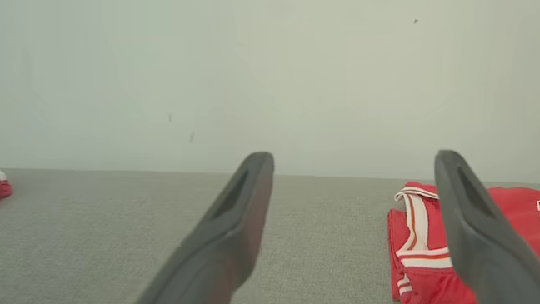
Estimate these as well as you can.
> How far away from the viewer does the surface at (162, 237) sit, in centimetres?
43.0 centimetres
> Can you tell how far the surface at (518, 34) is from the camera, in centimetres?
52.3 centimetres
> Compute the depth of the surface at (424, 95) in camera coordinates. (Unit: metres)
0.589 metres
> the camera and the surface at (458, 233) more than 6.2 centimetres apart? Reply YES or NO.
YES
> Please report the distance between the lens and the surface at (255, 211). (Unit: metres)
0.095 metres
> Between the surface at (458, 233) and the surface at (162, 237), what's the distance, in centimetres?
38.3 centimetres
